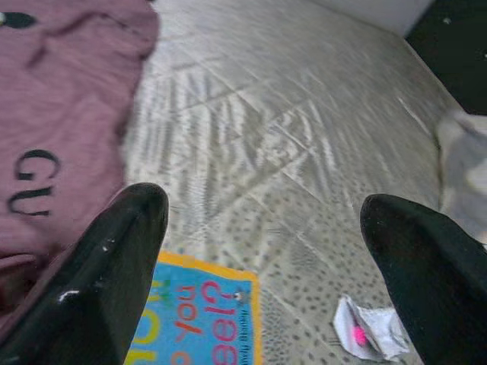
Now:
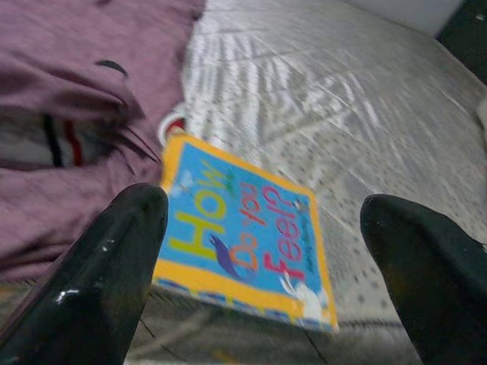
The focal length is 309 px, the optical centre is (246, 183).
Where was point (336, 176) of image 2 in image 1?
[283, 246]
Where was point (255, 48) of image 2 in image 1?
[210, 86]
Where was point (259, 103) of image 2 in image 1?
[208, 163]
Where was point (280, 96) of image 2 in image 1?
[233, 148]
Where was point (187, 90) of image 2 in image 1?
[131, 160]
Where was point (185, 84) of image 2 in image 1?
[128, 152]
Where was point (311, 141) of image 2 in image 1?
[261, 205]
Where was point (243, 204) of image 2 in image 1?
[178, 314]
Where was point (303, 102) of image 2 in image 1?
[258, 149]
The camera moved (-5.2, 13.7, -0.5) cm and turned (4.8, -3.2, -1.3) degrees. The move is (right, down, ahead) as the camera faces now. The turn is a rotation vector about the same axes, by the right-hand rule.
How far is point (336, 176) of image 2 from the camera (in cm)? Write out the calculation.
In image 1: (283, 246)
Lens distortion: small
Without the rotation = (283, 246) rotated by (-4.8, 3.2, 1.3) degrees = (300, 275)
Parallax in y = 275 - 176 = 99 px
Pixels from centre = 275 - 183 = 92 px
Depth = (focal length * move down - pixels from centre * move ahead) / parallax = (309 * 13.7 - 92 * (-0.5)) / 99 = (4233.3 - (-46)) / 99 = 4279.3 / 99 = 43.2 cm
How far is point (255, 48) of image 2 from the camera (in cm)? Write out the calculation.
In image 1: (210, 86)
Lens distortion: small
Without the rotation = (210, 86) rotated by (-4.8, 3.2, 1.3) degrees = (230, 114)
Parallax in y = 114 - 48 = 66 px
Pixels from centre = 114 - 183 = -69 px
Depth = (focal length * move down - pixels from centre * move ahead) / parallax = (309 * 13.7 - (-69) * (-0.5)) / 66 = (4233.3 - 34.5) / 66 = 4198.8 / 66 = 63.6 cm
